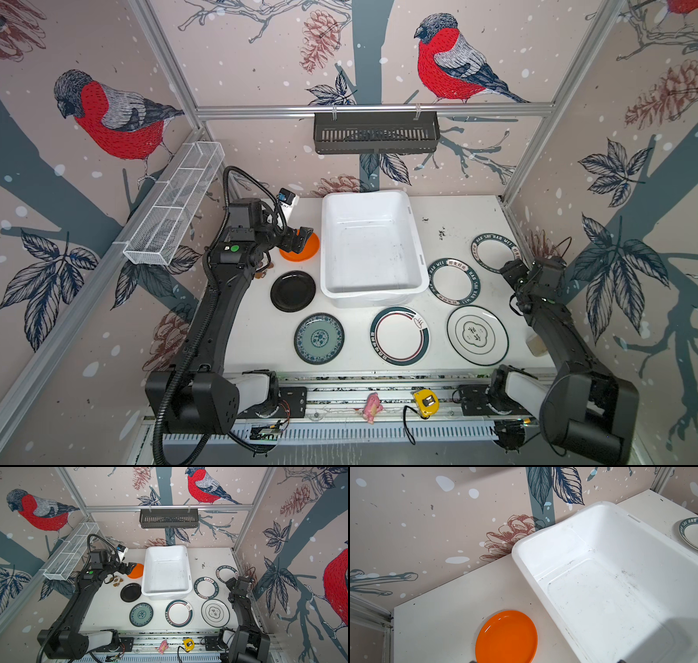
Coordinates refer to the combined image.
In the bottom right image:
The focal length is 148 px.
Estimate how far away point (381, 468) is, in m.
0.28
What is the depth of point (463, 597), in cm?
45.3
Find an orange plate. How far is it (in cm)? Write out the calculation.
Location: (505, 644)
Endpoints: (477, 637), (535, 653)
Size in the image = √((535 − 477)² + (653 − 637)²) = 60 px
Real size ≈ 15.1 cm
Distance from the camera = focal length × real size ÷ size in the image = 148 × 15.1 ÷ 60 = 37.2 cm
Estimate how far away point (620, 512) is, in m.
0.39
